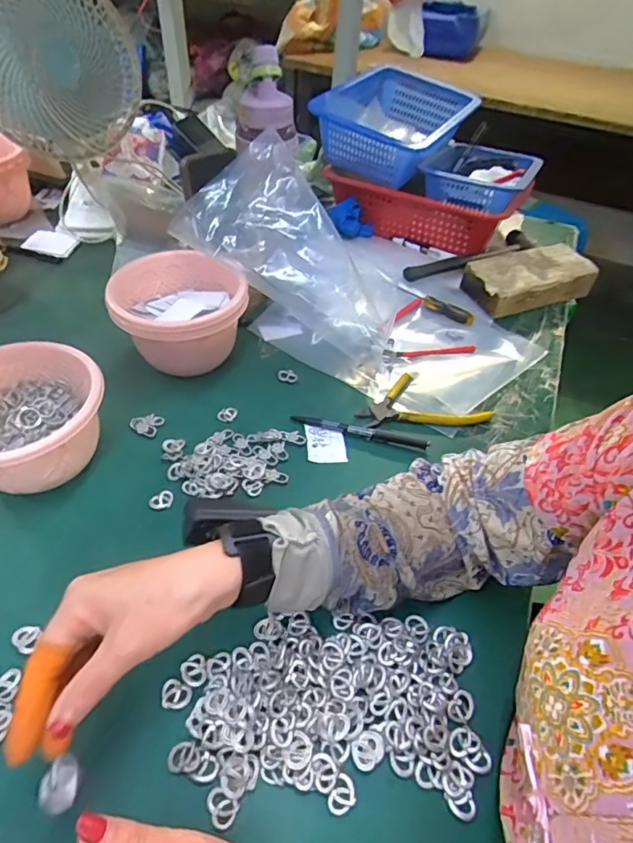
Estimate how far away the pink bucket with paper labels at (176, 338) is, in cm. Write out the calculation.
Opposite edges: (104, 302), (248, 302)
Actual span across the line of sight ~ 17.0 cm
Span in the image = 248 - 104 = 144 px
Focal length ~ 490 px
Distance = focal length * actual span / span in the image = 490 * 17.0 / 144 = 57.8 cm
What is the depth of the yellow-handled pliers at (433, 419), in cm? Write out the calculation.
Opposite edges: (357, 414), (494, 416)
Actual span across the line of sight ~ 15.9 cm
Span in the image = sqrt((494 - 357)**2 + (416 - 414)**2) = 137 px
Distance = focal length * actual span / span in the image = 490 * 15.9 / 137 = 56.9 cm
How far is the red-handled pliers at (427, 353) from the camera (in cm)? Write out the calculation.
Opposite edges: (383, 355), (475, 347)
Actual span across the line of sight ~ 12.6 cm
Span in the image = sqrt((475 - 383)**2 + (355 - 347)**2) = 92 px
Distance = focal length * actual span / span in the image = 490 * 12.6 / 92 = 67.1 cm
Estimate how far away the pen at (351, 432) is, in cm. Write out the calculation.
Opposite edges: (290, 419), (429, 445)
Actual span across the line of sight ~ 15.4 cm
Span in the image = sqrt((429 - 290)**2 + (445 - 419)**2) = 141 px
Distance = focal length * actual span / span in the image = 490 * 15.4 / 141 = 53.5 cm
